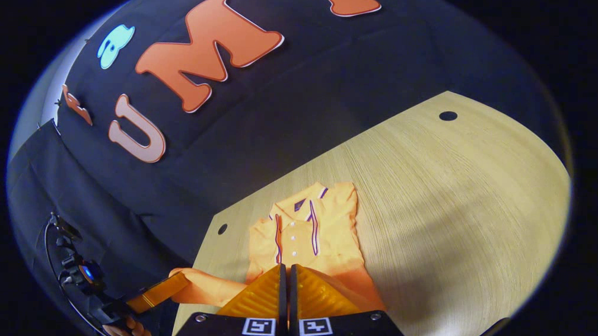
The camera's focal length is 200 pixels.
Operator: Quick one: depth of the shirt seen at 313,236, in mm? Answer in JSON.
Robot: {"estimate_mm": 328}
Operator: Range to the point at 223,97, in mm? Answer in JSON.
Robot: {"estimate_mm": 446}
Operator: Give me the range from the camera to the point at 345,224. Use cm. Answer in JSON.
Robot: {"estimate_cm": 31}
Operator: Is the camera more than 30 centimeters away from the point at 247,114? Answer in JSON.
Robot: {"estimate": true}
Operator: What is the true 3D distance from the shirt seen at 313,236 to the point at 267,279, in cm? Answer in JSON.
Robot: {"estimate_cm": 23}
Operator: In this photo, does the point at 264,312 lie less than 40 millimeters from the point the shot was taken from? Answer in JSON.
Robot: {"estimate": false}
